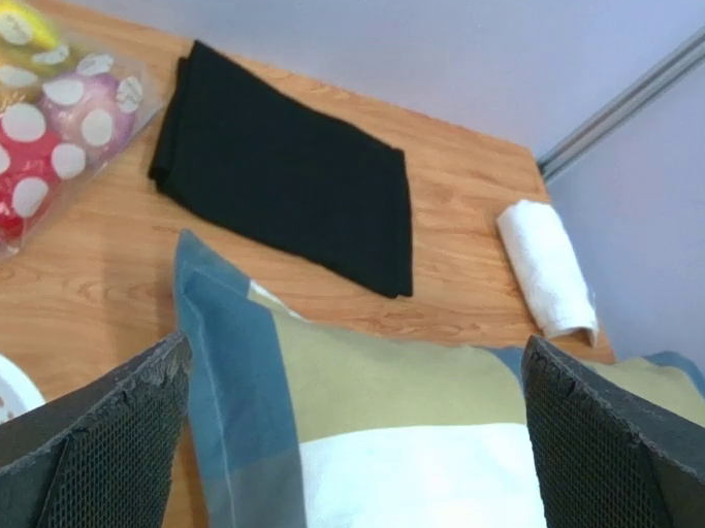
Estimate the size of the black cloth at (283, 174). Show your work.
Physical span ~ 30.0 cm
Opposite edges: (166, 111), (411, 243)
Apparent span = sqrt((411 - 166)**2 + (243 - 111)**2) = 278 px
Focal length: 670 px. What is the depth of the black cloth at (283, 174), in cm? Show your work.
Distance from the camera = focal length * physical span / apparent span = 670 * 30.0 / 278 = 72.3 cm
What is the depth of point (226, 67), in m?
0.737
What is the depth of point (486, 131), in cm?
102.6
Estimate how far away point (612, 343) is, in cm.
98.0
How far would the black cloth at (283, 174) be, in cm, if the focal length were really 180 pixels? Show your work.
Distance from the camera = focal length * physical span / apparent span = 180 * 30.0 / 278 = 19.4 cm
